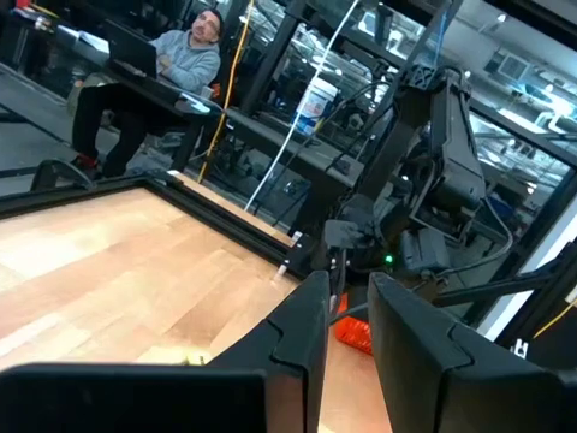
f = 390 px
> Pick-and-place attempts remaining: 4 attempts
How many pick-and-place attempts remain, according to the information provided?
According to the information provided, 4 attempts remain.
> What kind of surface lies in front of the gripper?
The surface in front of the gripper is a light wooden tabletop with a black frame along its edge.
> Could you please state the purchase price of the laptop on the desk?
The price of the laptop cannot be determined from the photo.
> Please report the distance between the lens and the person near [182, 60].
2.35 meters
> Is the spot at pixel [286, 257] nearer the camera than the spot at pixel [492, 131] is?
Yes
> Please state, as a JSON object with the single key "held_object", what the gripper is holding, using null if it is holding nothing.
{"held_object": null}
